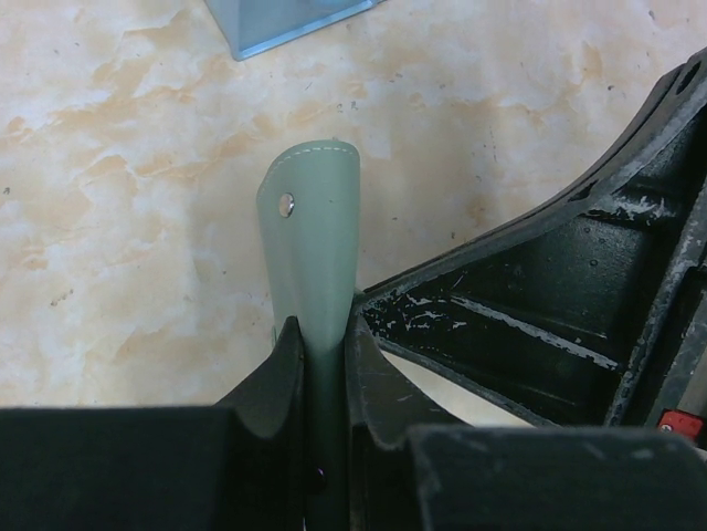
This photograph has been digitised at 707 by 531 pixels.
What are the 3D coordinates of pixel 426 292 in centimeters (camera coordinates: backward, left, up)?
(-14.7, -2.2, -0.8)

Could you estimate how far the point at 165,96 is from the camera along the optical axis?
7.51 inches

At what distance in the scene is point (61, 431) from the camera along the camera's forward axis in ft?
0.107

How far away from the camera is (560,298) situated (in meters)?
0.133

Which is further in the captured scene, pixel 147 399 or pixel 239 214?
pixel 239 214

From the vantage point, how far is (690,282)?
0.109 meters

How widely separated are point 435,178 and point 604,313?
0.356ft

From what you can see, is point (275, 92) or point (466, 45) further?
point (466, 45)

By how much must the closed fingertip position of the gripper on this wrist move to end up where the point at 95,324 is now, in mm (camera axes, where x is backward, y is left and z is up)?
(-22, 88, -2)

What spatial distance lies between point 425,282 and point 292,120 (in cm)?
10.2

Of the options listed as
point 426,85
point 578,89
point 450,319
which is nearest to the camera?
point 450,319

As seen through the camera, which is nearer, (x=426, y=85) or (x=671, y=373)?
(x=671, y=373)

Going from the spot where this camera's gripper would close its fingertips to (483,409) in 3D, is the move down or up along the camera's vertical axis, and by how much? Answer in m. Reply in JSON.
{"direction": "down", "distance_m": 0.043}

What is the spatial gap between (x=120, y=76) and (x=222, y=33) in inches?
1.83

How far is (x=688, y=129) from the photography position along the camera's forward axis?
0.359 ft

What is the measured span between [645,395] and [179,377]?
0.486 ft

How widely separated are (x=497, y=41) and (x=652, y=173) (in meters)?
0.157

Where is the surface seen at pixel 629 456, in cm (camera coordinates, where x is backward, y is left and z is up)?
(-3.3, -1.9, -1.3)

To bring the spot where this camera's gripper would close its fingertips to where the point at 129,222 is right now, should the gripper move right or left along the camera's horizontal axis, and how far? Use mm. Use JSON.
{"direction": "left", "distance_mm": 79}

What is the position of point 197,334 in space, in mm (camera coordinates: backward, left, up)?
(-180, 60, -26)

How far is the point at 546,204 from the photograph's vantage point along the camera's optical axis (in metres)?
0.146

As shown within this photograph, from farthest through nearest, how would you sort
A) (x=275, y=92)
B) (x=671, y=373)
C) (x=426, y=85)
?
(x=426, y=85) > (x=275, y=92) > (x=671, y=373)

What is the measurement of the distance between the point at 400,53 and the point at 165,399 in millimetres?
183

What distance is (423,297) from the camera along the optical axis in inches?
5.81

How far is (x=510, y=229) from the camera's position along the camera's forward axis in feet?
0.441

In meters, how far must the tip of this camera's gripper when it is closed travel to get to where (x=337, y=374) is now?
0.034

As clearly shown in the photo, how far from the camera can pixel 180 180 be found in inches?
7.38
